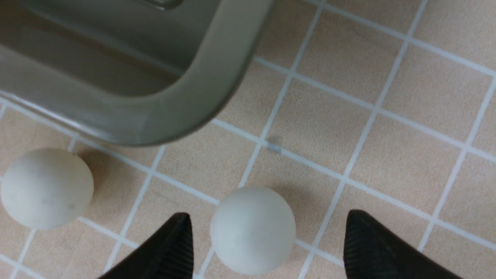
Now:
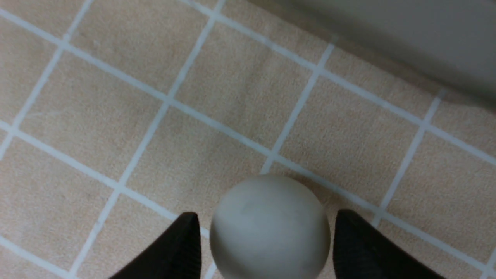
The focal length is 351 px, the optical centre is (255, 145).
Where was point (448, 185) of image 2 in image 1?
[200, 148]
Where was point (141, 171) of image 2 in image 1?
out of view
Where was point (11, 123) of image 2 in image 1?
out of view
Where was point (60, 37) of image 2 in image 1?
out of view
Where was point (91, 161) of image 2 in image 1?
out of view
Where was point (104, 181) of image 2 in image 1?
out of view
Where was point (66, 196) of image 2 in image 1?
out of view
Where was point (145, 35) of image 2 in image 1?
out of view
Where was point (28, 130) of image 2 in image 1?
out of view
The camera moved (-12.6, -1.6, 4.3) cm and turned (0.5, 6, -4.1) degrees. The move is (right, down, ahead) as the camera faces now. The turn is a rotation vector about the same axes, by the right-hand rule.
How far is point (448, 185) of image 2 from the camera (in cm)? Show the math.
Same point in image 1: (200, 148)
Lens distortion: small
Corrected for the turn = (200, 148) rotated by (-0.5, -6, 4.1) degrees = (161, 146)
Disparity in x = 161 - 448 = -287 px
Pixels from centre = 161 - 255 = -94 px
Depth = (focal length * move right - pixels from centre * move ahead) / disparity = (351 * (-12.6) - (-94) * 4.3) / (-287) = (-4422.6 - (-404.2)) / (-287) = -4018.4 / (-287) = 14.0 cm
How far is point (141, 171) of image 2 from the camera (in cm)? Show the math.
Same point in image 1: out of view, so can't triangulate
Estimated depth: about 13.8 cm
